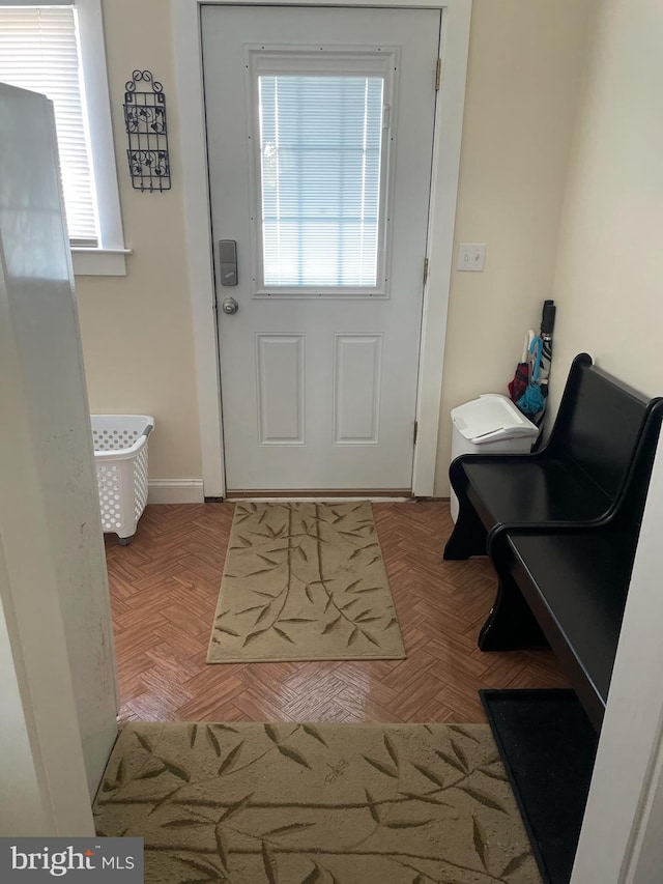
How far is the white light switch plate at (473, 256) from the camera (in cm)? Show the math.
Edges: (457, 257), (485, 257)
Actual size: about 11.9 cm
Size in the image = 485 - 457 = 28 px
Focal length: about 650 px
Depth = focal length * actual size / size in the image = 650 * 11.9 / 28 = 276.2 cm
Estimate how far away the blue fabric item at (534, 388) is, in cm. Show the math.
Edges: (542, 339), (528, 415)
Actual size: about 32.8 cm
Size in the image = sqrt((542 - 528)^2 + (415 - 339)^2) = 77 px
Depth = focal length * actual size / size in the image = 650 * 32.8 / 77 = 276.9 cm
